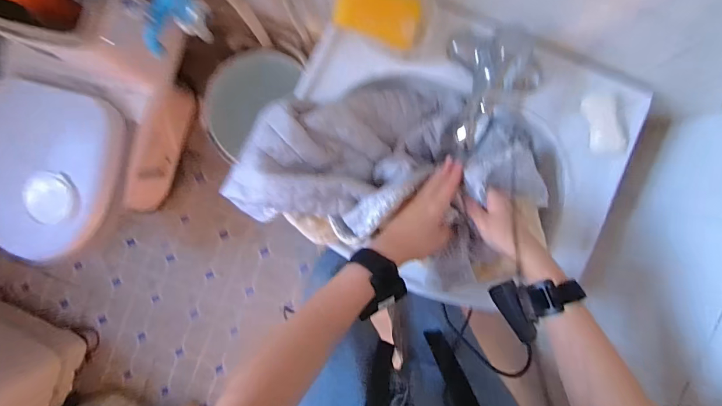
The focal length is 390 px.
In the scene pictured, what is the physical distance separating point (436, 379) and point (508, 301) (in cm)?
16.7

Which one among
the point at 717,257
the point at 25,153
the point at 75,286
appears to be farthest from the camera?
the point at 75,286

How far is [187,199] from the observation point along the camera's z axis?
1.381 meters

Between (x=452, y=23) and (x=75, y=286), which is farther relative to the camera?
(x=75, y=286)

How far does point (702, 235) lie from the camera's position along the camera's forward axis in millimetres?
468

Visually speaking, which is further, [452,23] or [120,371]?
[120,371]

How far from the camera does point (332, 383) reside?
56.4 cm

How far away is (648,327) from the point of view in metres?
0.492

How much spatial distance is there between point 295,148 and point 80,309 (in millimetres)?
1418

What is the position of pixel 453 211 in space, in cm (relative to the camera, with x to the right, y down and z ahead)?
(12.0, 1.1, 51.3)

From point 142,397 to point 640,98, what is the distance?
169.6cm

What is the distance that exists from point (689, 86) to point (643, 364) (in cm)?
38.0

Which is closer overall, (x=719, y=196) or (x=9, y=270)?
(x=719, y=196)

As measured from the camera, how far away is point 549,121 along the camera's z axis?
0.562 metres

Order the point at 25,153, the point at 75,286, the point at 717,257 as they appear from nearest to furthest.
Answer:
the point at 717,257 < the point at 25,153 < the point at 75,286

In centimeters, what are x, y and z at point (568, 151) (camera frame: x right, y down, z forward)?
(29.5, -7.3, 56.2)

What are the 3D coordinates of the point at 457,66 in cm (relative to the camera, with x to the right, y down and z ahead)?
(13.7, -19.3, 55.8)

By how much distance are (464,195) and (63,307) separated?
5.260 ft

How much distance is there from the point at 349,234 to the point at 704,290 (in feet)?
1.388

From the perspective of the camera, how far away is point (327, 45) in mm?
564

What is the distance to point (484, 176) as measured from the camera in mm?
506

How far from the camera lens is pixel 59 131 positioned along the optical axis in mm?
890

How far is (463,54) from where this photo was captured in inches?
21.52
